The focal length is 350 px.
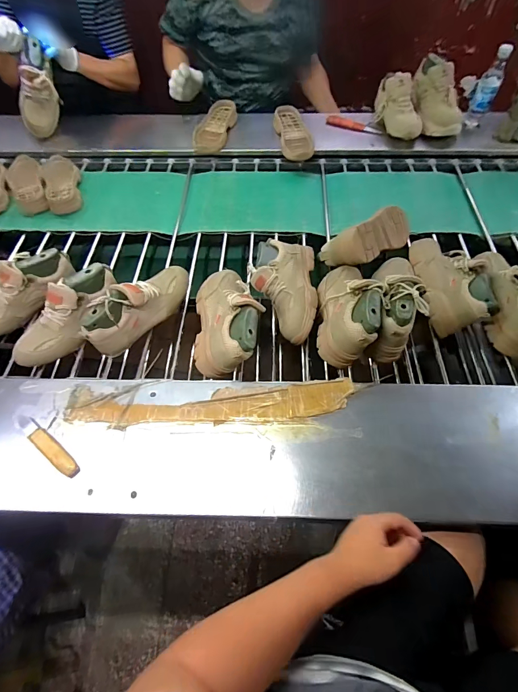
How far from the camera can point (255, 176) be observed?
45.22 inches

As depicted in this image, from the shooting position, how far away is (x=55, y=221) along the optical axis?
1061mm

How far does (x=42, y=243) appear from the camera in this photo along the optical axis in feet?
3.249

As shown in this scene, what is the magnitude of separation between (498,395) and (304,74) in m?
1.623

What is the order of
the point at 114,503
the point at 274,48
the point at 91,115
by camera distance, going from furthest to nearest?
1. the point at 91,115
2. the point at 274,48
3. the point at 114,503

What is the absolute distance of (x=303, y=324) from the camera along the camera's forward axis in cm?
74.8

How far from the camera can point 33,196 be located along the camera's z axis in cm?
107.8

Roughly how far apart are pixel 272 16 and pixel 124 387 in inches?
57.85

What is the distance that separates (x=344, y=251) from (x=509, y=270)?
362mm

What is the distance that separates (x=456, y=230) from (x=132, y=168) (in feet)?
3.512

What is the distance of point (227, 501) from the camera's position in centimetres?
58.0

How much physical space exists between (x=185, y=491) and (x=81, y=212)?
926 millimetres

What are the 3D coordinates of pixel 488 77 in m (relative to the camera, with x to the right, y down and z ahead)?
(0.766, -0.896, 1.175)

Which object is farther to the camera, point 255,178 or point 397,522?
point 255,178

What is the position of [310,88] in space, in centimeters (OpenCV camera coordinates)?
(23.9, -119.1, 163.1)

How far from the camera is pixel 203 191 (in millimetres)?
1111

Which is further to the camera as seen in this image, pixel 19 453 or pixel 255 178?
pixel 255 178

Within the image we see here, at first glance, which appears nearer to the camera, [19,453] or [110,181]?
[19,453]

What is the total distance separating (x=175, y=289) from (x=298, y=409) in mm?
399

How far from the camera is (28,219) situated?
1056 mm

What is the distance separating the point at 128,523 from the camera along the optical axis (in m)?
1.269

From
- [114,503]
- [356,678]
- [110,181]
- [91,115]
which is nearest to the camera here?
[356,678]

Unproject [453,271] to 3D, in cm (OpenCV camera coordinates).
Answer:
(43.9, -16.9, 79.6)
